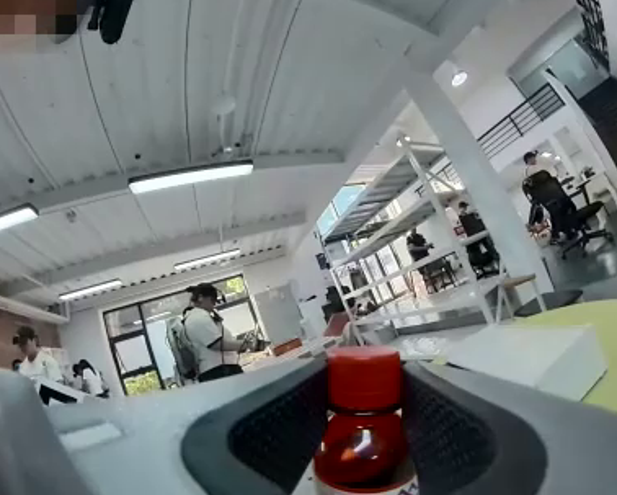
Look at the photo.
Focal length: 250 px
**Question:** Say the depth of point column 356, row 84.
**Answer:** Approx. 2.2 meters

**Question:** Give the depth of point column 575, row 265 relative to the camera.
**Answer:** Approx. 1.6 meters

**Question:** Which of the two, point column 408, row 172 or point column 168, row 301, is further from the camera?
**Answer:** Point column 168, row 301

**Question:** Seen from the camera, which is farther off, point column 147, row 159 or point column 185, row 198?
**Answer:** Point column 185, row 198

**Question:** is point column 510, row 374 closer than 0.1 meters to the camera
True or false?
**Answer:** False

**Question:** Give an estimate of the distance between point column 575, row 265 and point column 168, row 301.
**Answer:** Approx. 7.2 meters

